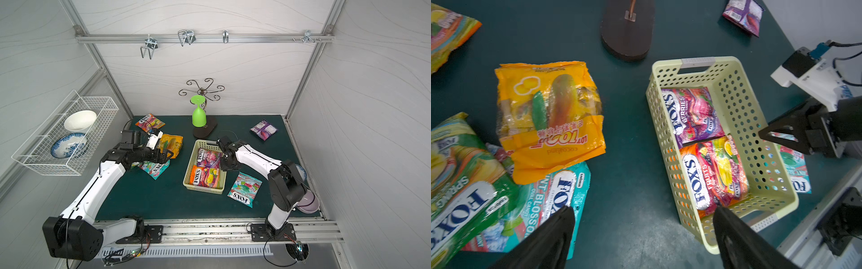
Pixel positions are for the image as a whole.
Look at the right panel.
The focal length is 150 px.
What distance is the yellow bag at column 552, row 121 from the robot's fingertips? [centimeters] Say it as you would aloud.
Twenty-one centimetres
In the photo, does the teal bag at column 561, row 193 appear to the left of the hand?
Yes
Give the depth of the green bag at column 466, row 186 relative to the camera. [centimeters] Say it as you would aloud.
Nineteen centimetres
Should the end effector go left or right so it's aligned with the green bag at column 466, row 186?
Left
